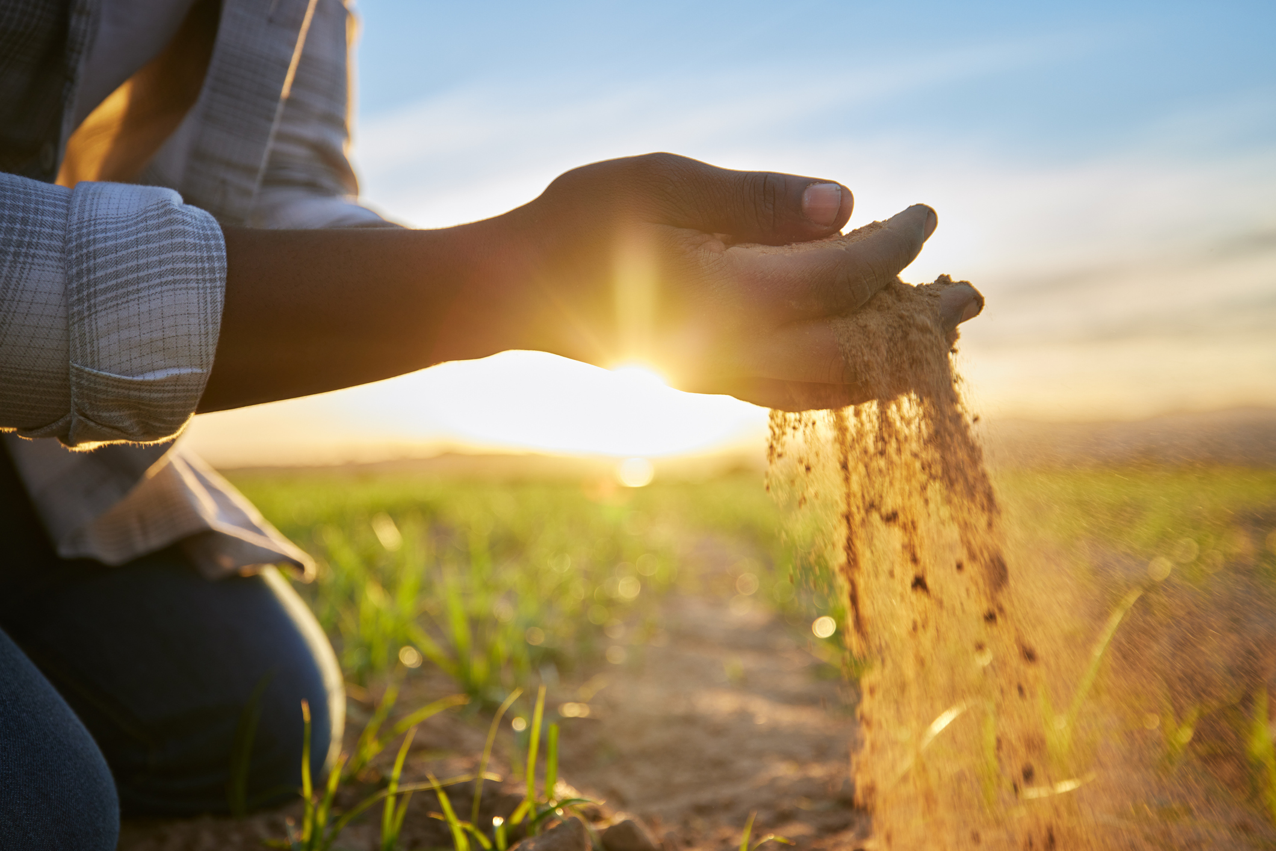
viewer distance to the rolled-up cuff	17.8 inches
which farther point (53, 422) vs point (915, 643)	point (915, 643)
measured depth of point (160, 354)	18.0 inches
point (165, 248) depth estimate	18.0 inches
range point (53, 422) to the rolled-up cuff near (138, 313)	3.2 inches
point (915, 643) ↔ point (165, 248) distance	21.0 inches
